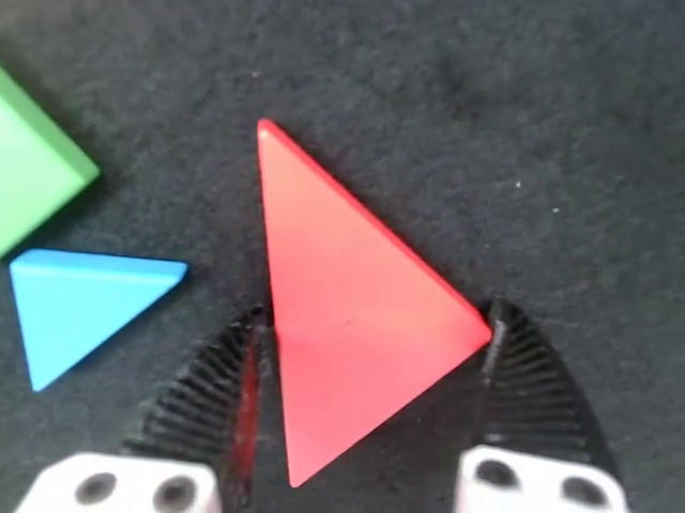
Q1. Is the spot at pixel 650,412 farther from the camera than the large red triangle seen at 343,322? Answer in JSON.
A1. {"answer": true}

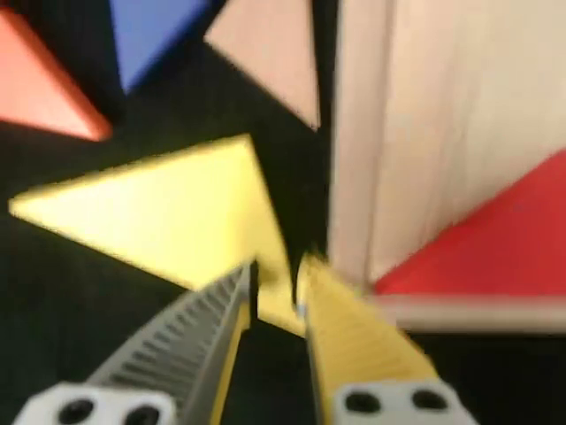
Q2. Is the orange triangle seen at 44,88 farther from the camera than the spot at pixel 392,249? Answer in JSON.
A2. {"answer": false}

